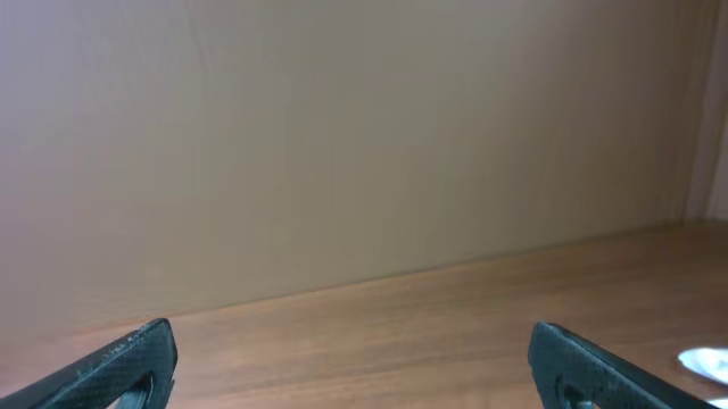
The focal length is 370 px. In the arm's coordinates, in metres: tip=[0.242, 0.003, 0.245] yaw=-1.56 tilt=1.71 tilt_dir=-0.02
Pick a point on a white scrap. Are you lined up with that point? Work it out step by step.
White scrap: pixel (704, 362)
Spot straight below the gripper: below the picture
Offset right in the picture ≈ 0.287 m
Offset up in the picture ≈ 0.221 m
Picture right, in the arm's axes = (cos(yaw), sin(yaw)) = (cos(-1.56), sin(-1.56)) = (0.011, -1.000)
Picture up, in the arm's axes = (-sin(yaw), cos(yaw)) = (1.000, 0.011)
Move = offset right × picture right + offset up × picture up = 0.287 × (0.011, -1.000) + 0.221 × (1.000, 0.011) = (0.224, -0.285) m
Target = tip + move = (0.242, 0.003) + (0.224, -0.285) = (0.466, -0.282) m
Length of the move = √(0.224² + (-0.285)²) = 0.362 m
Lined up (within 0.02 m)? 0.362 ≥ 0.02, so no
